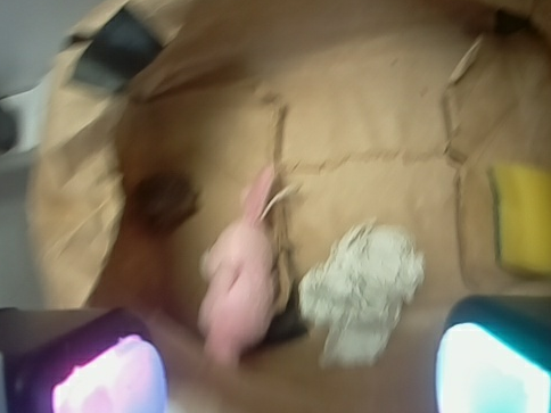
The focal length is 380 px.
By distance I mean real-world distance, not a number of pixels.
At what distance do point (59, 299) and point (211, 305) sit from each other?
2.75 inches

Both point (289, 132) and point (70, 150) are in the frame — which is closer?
point (70, 150)

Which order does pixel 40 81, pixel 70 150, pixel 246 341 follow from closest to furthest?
1. pixel 70 150
2. pixel 246 341
3. pixel 40 81

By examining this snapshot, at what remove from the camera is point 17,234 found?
1.046ft

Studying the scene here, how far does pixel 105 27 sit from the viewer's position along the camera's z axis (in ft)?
0.458

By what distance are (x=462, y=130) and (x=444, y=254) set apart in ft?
0.243

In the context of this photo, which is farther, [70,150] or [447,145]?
[447,145]

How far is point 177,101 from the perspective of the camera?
9.54 inches

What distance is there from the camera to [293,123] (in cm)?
23.5

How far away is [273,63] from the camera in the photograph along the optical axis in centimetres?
23.8

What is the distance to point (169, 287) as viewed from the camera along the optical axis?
0.793 feet

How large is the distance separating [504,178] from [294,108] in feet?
0.425

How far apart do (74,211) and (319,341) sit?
149 millimetres

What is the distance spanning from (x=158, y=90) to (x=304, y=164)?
0.105 metres

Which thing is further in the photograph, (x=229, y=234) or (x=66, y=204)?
(x=229, y=234)

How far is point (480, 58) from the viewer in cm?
21.3

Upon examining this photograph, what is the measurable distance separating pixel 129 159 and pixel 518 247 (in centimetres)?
23.4

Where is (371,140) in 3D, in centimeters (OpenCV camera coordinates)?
(5.9, -4.0, 22.7)

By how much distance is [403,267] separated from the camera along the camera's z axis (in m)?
0.184

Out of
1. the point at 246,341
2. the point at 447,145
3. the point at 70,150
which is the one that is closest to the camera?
the point at 70,150

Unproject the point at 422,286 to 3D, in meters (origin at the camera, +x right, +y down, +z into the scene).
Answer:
(0.088, 0.048, 0.221)

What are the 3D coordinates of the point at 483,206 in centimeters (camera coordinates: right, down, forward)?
(12.1, 0.0, 21.2)

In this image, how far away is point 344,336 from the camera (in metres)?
0.201
